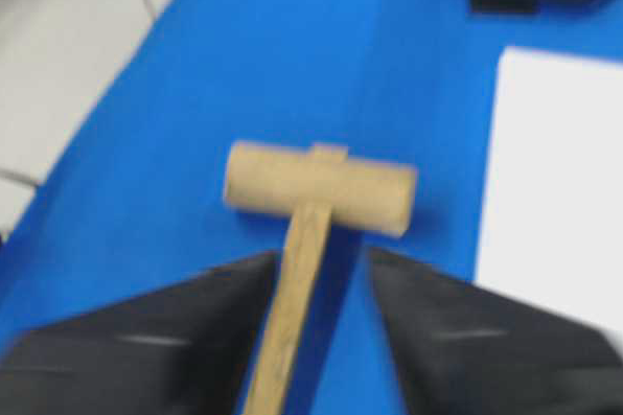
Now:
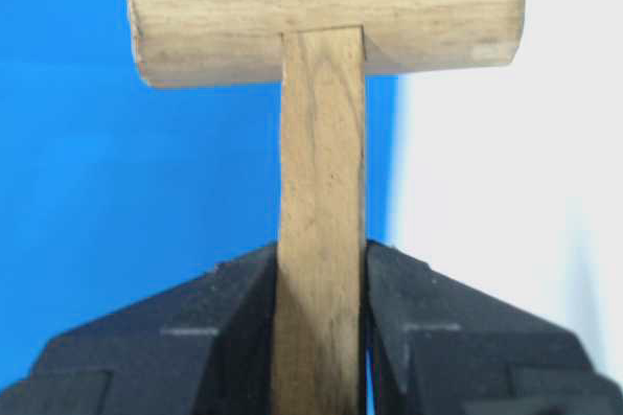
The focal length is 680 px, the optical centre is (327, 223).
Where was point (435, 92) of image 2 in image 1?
[532, 129]
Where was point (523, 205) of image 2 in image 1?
[590, 216]
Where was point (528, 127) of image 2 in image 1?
[602, 163]
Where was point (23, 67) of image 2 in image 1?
[224, 60]
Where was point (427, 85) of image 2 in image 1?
[527, 123]
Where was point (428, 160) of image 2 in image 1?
[521, 174]
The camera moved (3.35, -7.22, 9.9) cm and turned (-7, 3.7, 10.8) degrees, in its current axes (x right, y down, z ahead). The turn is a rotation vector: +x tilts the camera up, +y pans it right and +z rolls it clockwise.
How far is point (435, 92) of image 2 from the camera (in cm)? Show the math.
Same point in image 1: (532, 129)
Lens distortion: small
Without the rotation = (532, 129) rotated by (7, -3.7, -10.8) degrees = (461, 12)
Shift in y = 12 - 92 = -80 px
Pixels from centre = 12 - 223 = -211 px
Depth = (focal length · move down - pixels from centre · move ahead) / shift = (680 · (-7.22) - (-211) · 9.9) / (-80) = (-4909.6 - (-2088.9)) / (-80) = -2820.7 / (-80) = 35.3 cm
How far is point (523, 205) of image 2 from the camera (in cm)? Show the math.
Same point in image 1: (590, 216)
Lens distortion: small
Without the rotation = (590, 216) rotated by (7, -3.7, -10.8) degrees = (530, 89)
Shift in y = 89 - 205 = -116 px
Pixels from centre = 89 - 223 = -134 px
Depth = (focal length · move down - pixels from centre · move ahead) / shift = (680 · (-7.22) - (-134) · 9.9) / (-116) = (-4909.6 - (-1326.6)) / (-116) = -3583 / (-116) = 30.9 cm
